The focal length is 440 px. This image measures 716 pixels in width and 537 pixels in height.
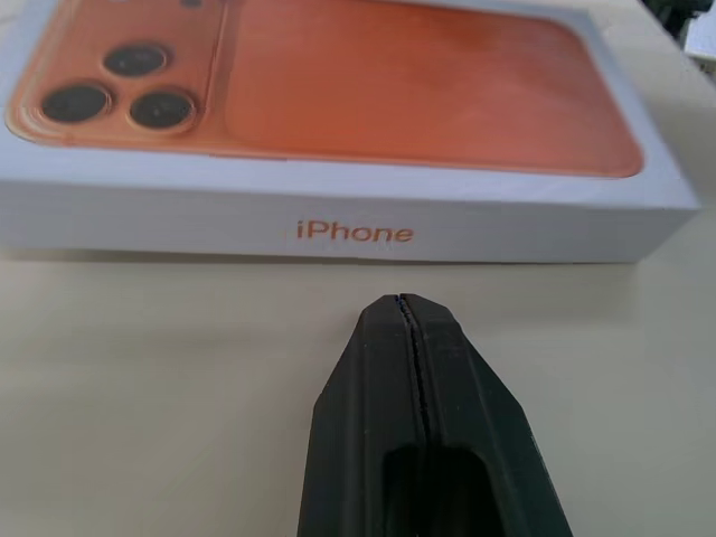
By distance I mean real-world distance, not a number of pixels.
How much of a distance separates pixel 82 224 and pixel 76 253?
17 millimetres

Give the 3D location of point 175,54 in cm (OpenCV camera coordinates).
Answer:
(-4.6, -5.5, 11.1)

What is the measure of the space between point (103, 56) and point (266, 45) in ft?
0.132

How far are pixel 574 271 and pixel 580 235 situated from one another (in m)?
0.016

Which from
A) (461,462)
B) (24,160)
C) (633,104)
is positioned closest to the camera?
(461,462)

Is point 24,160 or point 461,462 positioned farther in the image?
point 24,160

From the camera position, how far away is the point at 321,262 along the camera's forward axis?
0.112 m

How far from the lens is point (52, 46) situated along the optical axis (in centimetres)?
10.7

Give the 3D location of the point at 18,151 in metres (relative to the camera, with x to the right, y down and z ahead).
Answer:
(-0.070, -0.025, 0.090)

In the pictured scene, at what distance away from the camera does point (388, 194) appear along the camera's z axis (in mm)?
94

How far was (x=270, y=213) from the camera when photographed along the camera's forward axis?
0.095m

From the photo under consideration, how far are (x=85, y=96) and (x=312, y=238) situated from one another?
6.1cm

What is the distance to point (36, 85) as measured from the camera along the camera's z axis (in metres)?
0.100

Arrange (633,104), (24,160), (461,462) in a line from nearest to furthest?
(461,462)
(24,160)
(633,104)

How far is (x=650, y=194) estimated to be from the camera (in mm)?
107

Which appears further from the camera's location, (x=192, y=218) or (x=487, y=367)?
(x=192, y=218)

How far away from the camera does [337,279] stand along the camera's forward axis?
0.362 ft

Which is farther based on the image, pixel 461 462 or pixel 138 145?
pixel 138 145

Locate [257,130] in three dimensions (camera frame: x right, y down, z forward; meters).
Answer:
(-0.023, -0.032, 0.100)

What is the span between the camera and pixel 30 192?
0.089 meters

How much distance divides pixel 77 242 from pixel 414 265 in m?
0.081

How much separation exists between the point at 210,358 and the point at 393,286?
0.046m

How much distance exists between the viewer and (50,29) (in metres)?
0.110
